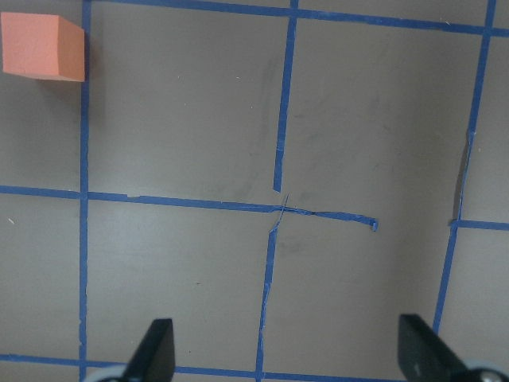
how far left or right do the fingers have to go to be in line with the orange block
left by 24 centimeters

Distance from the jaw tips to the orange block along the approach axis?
24 centimeters

